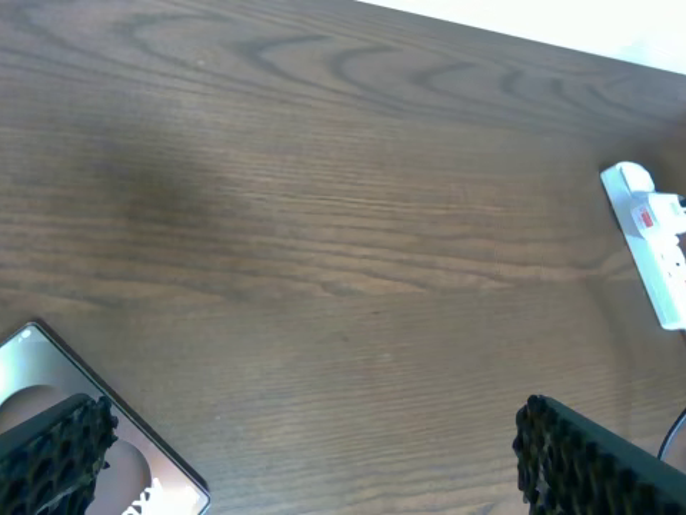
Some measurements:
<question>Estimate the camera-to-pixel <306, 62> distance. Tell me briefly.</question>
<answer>The z-distance from the camera to pixel <306, 62> is 47.1cm.</answer>
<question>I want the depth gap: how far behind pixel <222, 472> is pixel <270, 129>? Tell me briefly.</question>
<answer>Depth-wise, pixel <270, 129> exceeds pixel <222, 472> by 11.7cm.</answer>
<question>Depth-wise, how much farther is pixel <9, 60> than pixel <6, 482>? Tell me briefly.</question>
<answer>The depth gap between pixel <6, 482> and the farther pixel <9, 60> is 27.5cm.</answer>
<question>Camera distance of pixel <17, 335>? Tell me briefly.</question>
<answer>In this image, the depth of pixel <17, 335> is roughly 27.3cm.</answer>
